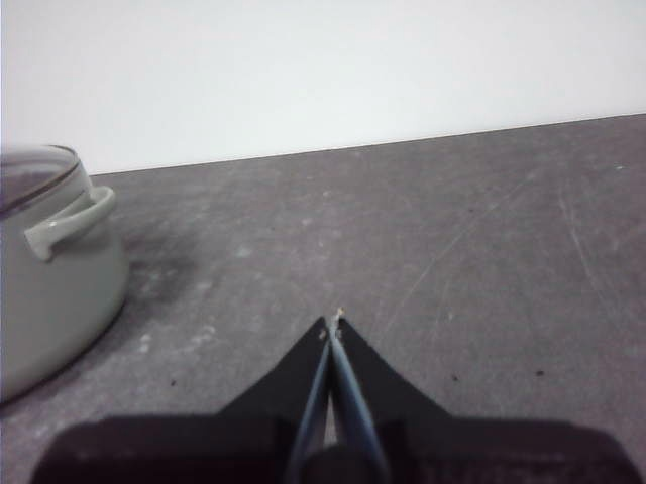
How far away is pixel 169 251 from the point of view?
51.3 centimetres

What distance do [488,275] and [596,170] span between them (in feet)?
0.861

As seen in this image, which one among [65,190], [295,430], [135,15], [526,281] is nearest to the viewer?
[295,430]

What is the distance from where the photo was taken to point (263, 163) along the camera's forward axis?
74.7cm

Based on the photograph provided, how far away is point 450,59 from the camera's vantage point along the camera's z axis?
696 mm

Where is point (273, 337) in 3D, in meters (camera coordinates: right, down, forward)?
(-0.046, 0.076, 0.357)

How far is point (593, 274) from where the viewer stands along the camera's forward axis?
0.369 meters

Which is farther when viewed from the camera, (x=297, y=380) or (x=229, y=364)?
(x=229, y=364)

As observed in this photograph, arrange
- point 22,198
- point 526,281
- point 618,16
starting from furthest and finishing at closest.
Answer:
point 618,16 > point 526,281 > point 22,198

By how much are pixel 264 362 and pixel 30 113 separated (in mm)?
720

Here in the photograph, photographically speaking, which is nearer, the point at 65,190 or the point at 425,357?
the point at 425,357

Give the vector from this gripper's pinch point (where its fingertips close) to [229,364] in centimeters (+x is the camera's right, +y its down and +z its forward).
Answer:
(-7.5, 6.6, 20.2)

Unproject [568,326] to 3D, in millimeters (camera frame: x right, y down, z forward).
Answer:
(167, 60, 322)

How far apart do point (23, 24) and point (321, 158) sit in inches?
20.17

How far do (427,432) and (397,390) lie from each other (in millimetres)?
33

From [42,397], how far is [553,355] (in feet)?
1.176

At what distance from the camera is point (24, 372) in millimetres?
309

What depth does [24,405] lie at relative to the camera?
0.326 meters

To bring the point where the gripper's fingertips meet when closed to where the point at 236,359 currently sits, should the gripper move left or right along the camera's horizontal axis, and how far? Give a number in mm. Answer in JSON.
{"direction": "left", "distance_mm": 70}

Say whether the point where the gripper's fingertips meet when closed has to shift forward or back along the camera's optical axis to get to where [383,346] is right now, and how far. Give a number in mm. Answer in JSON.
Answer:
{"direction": "forward", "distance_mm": 196}

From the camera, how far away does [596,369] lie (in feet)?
0.937

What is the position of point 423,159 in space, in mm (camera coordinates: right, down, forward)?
(134, -117, 660)

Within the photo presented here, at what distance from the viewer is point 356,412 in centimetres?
8.8

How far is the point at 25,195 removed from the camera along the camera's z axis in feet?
1.003

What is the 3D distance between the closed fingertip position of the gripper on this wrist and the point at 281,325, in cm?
24.2

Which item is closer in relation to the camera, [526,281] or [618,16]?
[526,281]

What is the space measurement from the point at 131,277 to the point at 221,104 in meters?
0.390
